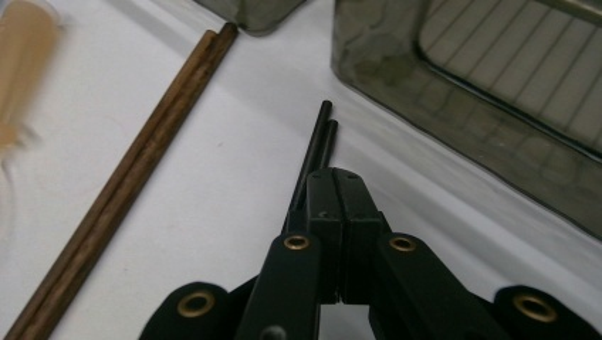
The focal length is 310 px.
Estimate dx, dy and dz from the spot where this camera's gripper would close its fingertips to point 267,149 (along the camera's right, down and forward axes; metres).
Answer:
(-0.022, -0.015, 0.012)

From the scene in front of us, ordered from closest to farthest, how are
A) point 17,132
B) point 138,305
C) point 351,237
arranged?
point 351,237
point 138,305
point 17,132

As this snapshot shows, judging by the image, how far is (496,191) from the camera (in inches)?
4.41

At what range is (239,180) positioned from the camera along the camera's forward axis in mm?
120

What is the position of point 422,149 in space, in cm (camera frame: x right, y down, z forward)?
(4.8, -0.8, 12.1)

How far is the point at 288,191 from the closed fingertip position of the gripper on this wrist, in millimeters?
14

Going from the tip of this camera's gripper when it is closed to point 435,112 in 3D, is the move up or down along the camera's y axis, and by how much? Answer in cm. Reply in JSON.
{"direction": "up", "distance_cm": 2.7}

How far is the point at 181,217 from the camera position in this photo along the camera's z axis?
0.376 ft

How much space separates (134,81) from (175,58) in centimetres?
2.2

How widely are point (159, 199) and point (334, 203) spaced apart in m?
0.07

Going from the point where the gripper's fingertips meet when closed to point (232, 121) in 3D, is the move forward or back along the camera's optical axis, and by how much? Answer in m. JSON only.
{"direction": "forward", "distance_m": 0.019}

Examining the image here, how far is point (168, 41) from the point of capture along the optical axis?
153 mm

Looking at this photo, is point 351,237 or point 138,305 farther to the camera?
point 138,305

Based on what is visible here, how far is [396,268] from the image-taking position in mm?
59

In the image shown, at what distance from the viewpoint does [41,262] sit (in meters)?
0.11

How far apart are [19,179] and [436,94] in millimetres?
166

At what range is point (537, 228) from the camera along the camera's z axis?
0.346 ft

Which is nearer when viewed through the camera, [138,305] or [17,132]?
[138,305]

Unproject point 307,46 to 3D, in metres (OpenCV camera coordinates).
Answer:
(0.003, -0.059, 0.147)

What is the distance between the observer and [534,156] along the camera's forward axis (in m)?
0.10

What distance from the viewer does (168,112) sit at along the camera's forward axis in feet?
0.43

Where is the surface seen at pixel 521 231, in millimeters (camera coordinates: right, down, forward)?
(76, 21, 105)

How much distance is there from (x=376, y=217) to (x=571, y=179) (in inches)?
2.66

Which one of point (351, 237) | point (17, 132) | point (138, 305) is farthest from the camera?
point (17, 132)

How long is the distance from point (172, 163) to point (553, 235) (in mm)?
141

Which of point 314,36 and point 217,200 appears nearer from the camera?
point 217,200

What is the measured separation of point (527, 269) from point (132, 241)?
0.447ft
